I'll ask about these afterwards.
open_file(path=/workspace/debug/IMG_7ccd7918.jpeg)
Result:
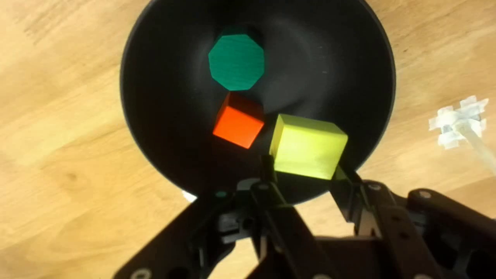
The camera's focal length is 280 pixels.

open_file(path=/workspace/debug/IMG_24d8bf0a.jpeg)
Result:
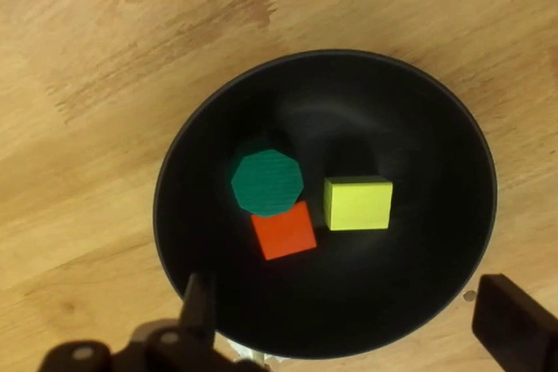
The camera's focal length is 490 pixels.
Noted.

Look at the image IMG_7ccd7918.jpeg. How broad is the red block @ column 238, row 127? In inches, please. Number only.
1.4
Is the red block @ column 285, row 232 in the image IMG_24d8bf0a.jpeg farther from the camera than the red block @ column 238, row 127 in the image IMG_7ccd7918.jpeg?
yes
